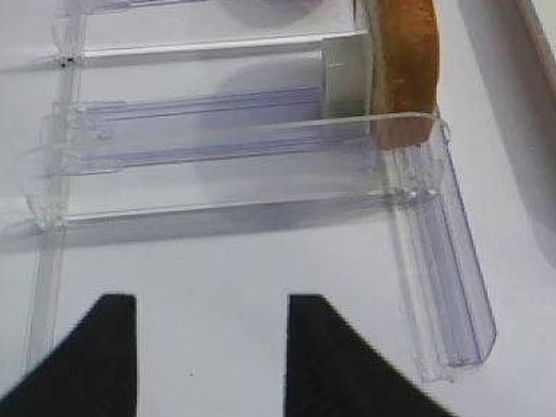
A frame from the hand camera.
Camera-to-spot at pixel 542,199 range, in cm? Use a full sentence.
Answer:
The camera's distance to the spot at pixel 542,199 comes out to 31.1 centimetres.
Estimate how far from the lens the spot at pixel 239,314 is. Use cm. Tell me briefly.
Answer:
The depth of the spot at pixel 239,314 is 28.5 centimetres.
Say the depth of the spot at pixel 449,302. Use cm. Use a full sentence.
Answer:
The distance from the camera to the spot at pixel 449,302 is 28.2 centimetres.
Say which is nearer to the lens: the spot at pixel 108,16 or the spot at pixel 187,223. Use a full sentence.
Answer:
Comparing the spot at pixel 108,16 and the spot at pixel 187,223, the smaller distance from the camera belongs to the spot at pixel 187,223.
